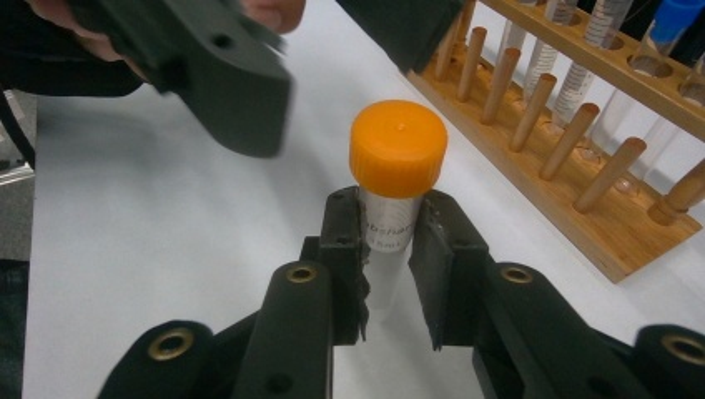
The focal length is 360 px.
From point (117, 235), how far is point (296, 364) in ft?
0.748

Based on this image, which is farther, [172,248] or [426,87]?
[426,87]

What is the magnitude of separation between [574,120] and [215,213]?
22.6 centimetres

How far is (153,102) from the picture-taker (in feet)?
1.009

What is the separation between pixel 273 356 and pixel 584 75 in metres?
0.258

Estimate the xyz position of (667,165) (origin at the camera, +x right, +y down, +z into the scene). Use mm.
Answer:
(237, -26, 268)

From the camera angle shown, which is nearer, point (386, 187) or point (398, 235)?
point (386, 187)

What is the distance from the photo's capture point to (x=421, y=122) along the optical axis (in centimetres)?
6.4

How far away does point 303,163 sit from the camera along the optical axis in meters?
0.266

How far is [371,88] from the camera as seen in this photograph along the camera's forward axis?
320mm

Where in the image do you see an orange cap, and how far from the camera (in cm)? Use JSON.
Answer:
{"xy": [398, 147], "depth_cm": 6.1}

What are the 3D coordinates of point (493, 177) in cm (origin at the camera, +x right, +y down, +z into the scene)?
(10.3, -1.7, 26.0)

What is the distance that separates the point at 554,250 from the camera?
0.224 m

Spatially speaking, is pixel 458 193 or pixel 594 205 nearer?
pixel 594 205

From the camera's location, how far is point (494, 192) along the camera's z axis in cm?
25.2

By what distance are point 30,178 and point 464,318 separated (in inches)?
58.83

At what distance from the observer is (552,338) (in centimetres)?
5.5

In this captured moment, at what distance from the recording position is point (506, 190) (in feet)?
0.829
